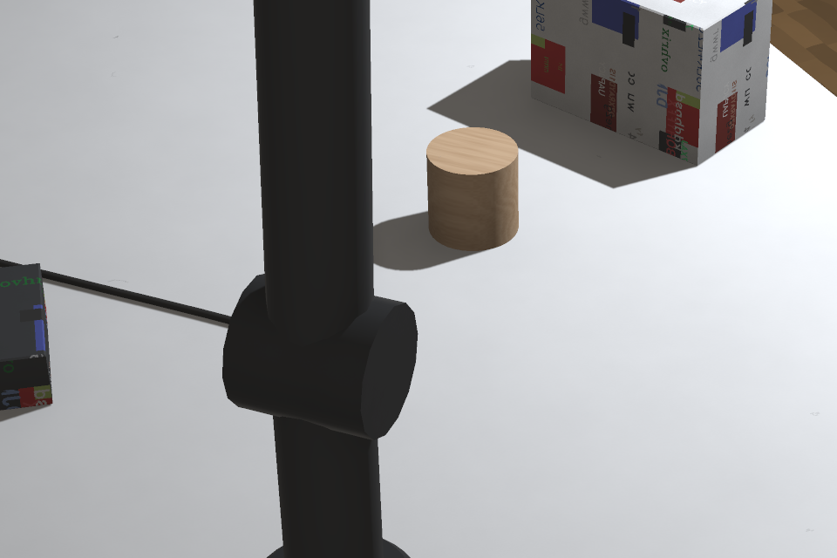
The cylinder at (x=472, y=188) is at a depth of 1.19 m.
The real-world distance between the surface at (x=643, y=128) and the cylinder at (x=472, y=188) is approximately 0.14 m.
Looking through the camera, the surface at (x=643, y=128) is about 1.29 m away.
